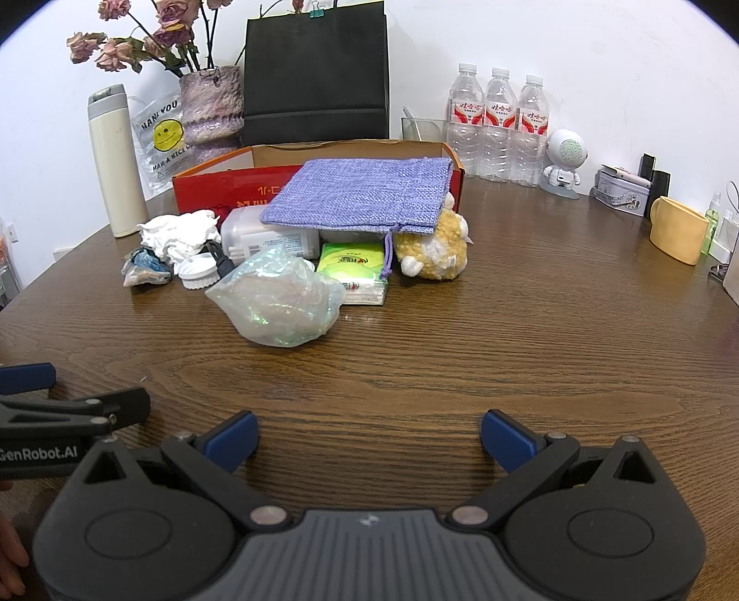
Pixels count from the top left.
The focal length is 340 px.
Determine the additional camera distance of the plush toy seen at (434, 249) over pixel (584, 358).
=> The camera's distance to the plush toy seen at (434, 249) is greater than its distance to pixel (584, 358) by 4.2 centimetres.
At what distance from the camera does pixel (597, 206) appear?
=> From the viewpoint of this photo, pixel (597, 206) is 51.8 centimetres away.
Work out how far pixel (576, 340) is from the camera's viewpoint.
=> The distance between the lens and pixel (576, 340) is 20.6 centimetres.
